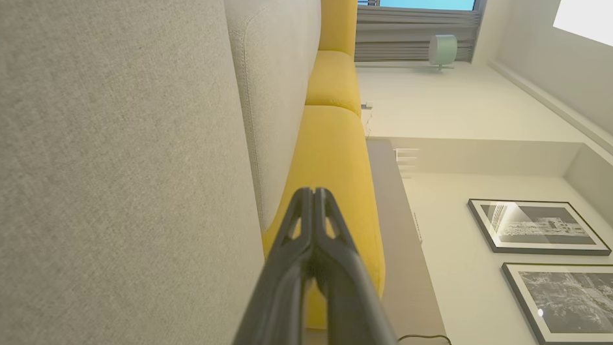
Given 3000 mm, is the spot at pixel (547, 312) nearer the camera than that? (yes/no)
Yes.
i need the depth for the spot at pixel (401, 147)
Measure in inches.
Approx. 85.3 in.
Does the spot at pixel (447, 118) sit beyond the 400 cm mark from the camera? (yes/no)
No.
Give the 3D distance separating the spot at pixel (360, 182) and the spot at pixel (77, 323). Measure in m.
Approx. 1.082 m.
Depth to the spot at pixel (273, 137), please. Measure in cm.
Approx. 77.6 cm.
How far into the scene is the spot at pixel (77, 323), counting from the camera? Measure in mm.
Approx. 162 mm.
